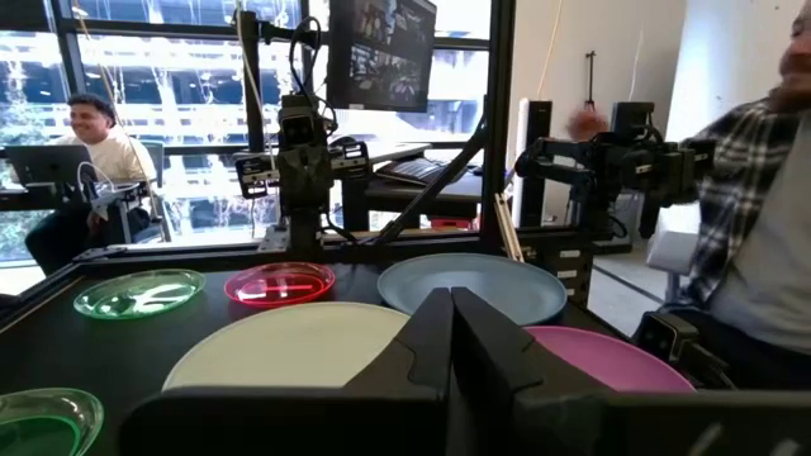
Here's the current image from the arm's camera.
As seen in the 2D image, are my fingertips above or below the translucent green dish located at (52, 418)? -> above
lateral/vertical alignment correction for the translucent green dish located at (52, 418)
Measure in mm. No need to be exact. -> left by 312 / down by 210
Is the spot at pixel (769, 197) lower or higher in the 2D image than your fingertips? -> higher
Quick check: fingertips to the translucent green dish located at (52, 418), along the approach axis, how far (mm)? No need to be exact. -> 171
